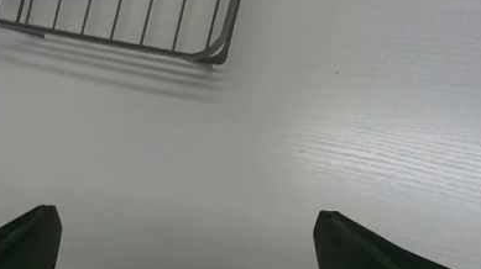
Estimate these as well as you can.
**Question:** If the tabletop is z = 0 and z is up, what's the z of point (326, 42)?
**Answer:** approximately 0.0 centimeters

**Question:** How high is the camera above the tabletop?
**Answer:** approximately 41.0 centimeters

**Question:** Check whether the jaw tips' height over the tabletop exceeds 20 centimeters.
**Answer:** yes

